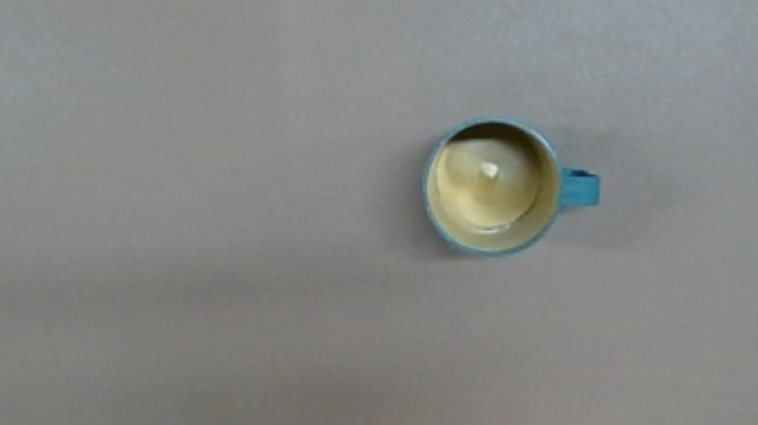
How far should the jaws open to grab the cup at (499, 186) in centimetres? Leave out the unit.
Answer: 9.2
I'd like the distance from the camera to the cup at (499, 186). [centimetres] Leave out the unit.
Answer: 59.1
